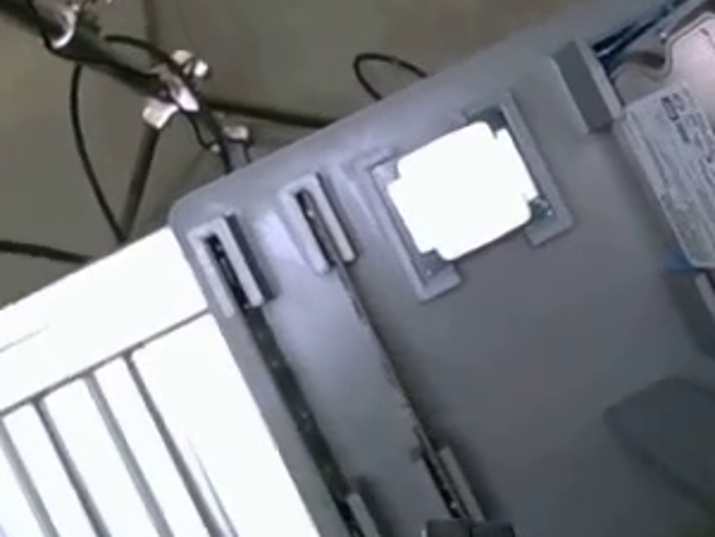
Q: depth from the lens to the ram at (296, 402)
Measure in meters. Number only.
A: 0.350
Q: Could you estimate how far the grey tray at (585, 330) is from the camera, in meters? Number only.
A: 0.359
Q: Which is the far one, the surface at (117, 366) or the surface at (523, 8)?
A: surface at (523, 8)
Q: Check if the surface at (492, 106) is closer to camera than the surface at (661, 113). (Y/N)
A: N
